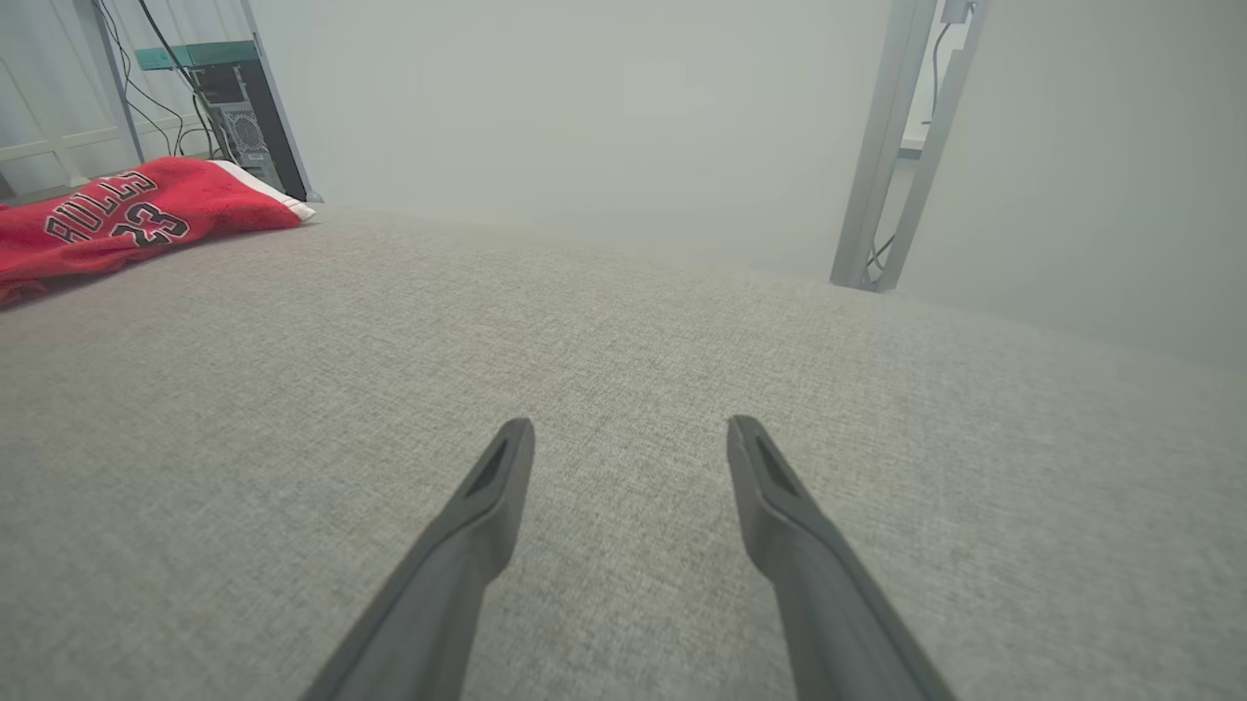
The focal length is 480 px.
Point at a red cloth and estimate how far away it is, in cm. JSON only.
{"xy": [144, 210], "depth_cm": 28.1}
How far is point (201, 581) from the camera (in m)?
0.10
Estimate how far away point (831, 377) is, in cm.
15.6
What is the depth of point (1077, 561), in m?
0.10
